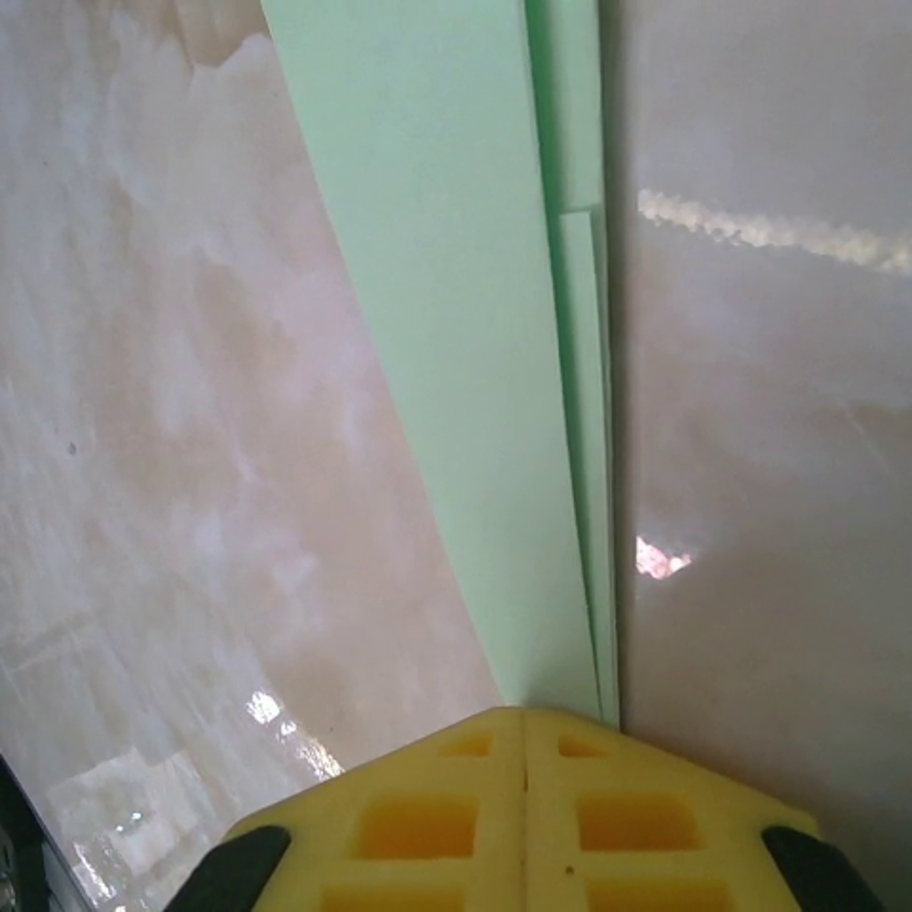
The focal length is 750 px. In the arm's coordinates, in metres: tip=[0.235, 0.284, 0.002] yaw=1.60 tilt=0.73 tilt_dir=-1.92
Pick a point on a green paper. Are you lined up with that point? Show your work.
Green paper: at (411, 90)
Spot straight below the gripper: (535, 745)
Offset right in the picture ≈ -0.011 m
Offset up in the picture ≈ 0.076 m
Picture right, in the arm's axes = (cos(yaw), sin(yaw)) = (cos(1.60), sin(1.60)) = (-0.029, 1.000)
Picture up, in the arm's axes = (-sin(yaw), cos(yaw)) = (-1.000, -0.029)
Move = offset right × picture right + offset up × picture up = -0.011 × (-0.029, 1.000) + 0.076 × (-1.000, -0.029) = (-0.076, -0.013) m
Target = tip + move = (0.235, 0.284) + (-0.076, -0.013) = (0.159, 0.271) m
Distance to move = √((-0.076)² + (-0.013)²) = 0.077 m
Lined up (within 0.02 m)? 0.077 ≥ 0.02, so no
